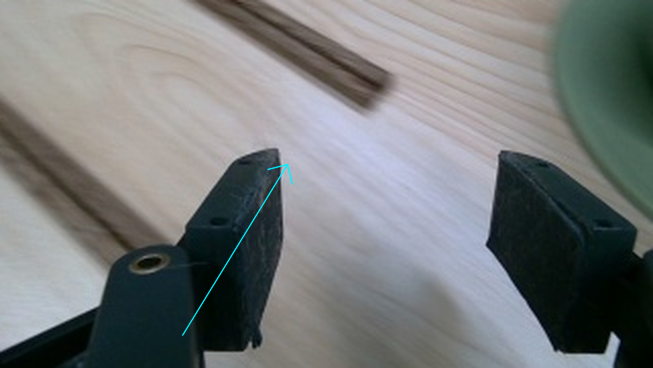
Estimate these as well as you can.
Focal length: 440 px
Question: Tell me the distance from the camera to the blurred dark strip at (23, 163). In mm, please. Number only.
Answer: 152

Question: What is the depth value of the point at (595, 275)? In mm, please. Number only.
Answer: 70

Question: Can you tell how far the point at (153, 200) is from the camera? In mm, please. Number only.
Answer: 143

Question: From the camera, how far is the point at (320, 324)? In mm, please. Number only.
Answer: 123

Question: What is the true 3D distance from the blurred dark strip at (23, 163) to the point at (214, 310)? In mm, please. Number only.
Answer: 116

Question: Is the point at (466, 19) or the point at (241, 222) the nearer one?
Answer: point at (241, 222)

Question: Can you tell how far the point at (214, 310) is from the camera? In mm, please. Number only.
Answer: 76

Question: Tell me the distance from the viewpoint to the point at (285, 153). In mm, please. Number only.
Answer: 149

